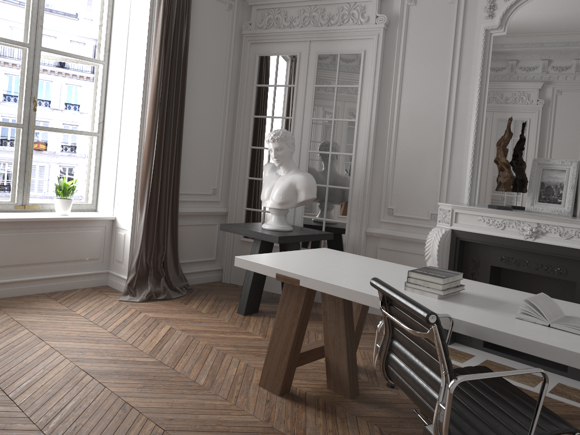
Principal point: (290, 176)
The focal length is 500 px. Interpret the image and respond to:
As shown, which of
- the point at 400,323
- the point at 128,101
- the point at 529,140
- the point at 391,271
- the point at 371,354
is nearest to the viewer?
the point at 400,323

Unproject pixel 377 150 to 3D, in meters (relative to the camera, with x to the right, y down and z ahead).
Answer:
(0.84, -0.26, 4.83)

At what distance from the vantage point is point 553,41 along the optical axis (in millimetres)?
3983

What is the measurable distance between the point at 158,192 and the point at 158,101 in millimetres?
861

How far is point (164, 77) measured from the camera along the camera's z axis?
15.5 ft

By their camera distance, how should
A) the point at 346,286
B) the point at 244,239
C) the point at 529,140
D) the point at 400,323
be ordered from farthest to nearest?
the point at 244,239 → the point at 529,140 → the point at 346,286 → the point at 400,323

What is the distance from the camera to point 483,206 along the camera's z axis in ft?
13.9

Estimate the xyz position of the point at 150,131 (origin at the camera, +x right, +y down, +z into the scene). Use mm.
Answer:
(-1301, -428, 4683)

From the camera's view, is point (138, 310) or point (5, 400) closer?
point (5, 400)

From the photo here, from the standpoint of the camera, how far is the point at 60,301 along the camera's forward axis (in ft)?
14.2

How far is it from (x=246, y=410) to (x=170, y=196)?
257 centimetres

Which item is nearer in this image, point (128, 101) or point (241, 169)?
point (128, 101)

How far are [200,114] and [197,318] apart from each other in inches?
83.5

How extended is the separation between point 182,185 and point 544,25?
3.58m

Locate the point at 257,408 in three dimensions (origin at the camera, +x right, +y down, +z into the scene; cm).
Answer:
(-18, 126, 274)

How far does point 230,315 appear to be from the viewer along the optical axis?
435 centimetres

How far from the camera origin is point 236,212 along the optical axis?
215 inches

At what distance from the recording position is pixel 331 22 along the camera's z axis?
16.4 feet

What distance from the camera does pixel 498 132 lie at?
424 centimetres

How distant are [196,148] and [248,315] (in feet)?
6.03

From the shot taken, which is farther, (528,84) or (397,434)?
(528,84)

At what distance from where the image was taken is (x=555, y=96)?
13.0 ft

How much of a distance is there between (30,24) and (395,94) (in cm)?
342
